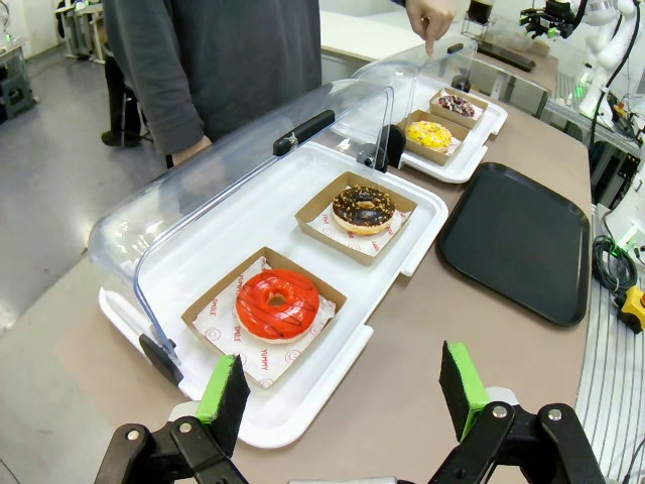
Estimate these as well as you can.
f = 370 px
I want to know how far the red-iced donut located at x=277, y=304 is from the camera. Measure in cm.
Somewhere near 41.3 centimetres.
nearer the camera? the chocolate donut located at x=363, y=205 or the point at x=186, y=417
Closer: the point at x=186, y=417
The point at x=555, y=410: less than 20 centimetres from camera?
yes
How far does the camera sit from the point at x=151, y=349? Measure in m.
Around 0.316 metres.
